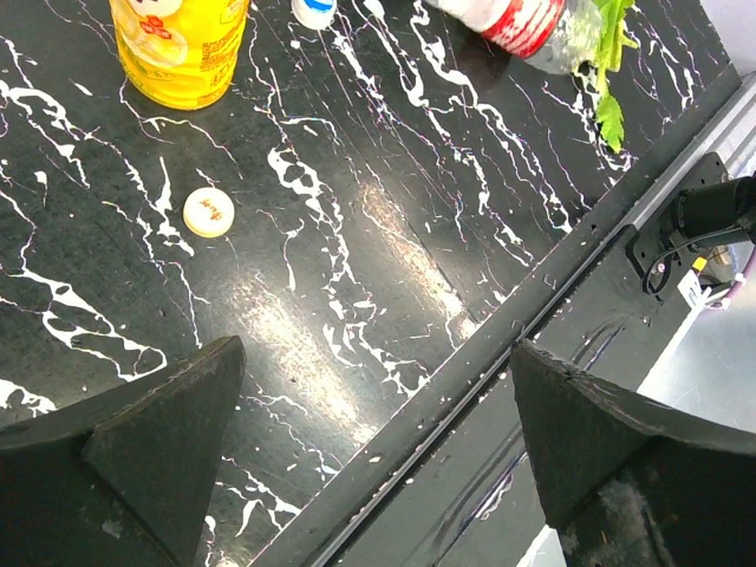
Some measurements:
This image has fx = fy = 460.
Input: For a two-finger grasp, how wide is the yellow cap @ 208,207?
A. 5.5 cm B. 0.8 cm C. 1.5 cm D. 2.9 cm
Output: D
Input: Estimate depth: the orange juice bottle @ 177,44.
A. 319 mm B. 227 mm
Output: B
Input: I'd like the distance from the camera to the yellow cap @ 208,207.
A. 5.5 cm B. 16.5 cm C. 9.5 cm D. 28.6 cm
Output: D
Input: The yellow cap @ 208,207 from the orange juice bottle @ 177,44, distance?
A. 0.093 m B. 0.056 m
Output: A
